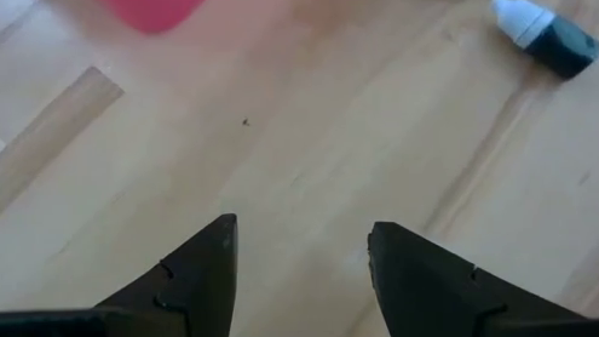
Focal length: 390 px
<question>Depth estimate for the surface at column 312, row 310, please. Round it. Write numbers in words.</question>
<answer>fifteen centimetres</answer>
<question>I want to know how far the surface at column 105, row 285 is from the camera. Round it. Write numbers in words.</question>
<answer>fifteen centimetres</answer>
<question>From the camera, how far is the surface at column 436, row 238? Round it. Write numbers in words.</question>
<answer>sixteen centimetres</answer>
<question>The surface at column 598, row 304 from the surface at column 312, row 310, distance? Round it. Write numbers in words.</question>
<answer>eleven centimetres</answer>
<question>What's the distance to the surface at column 464, row 97 from the camera position? Round it. Write numbers in words.</question>
<answer>eighteen centimetres</answer>
<question>Next, the distance between the surface at column 304, row 178 and the surface at column 105, row 285. Round it. Write numbers in words.</question>
<answer>nine centimetres</answer>
<question>please estimate depth for the surface at column 598, row 304
Round it. Write numbers in words.</question>
<answer>sixteen centimetres</answer>
